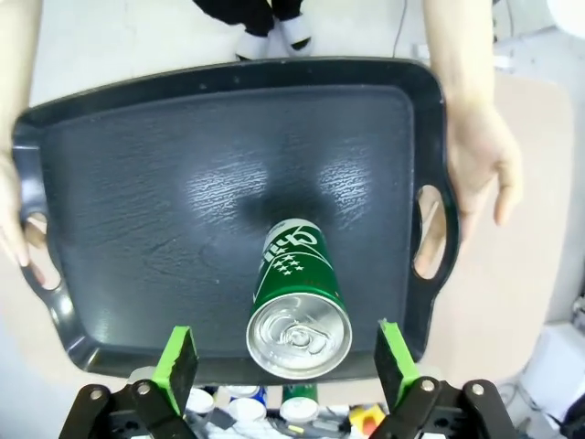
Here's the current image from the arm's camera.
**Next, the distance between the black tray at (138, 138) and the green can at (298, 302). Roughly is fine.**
Around 255 millimeters

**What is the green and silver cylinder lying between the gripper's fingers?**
A drink can

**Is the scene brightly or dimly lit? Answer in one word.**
Brightly

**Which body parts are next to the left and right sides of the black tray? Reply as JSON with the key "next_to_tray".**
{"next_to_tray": "hands"}

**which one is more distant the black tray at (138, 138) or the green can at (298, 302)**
The black tray

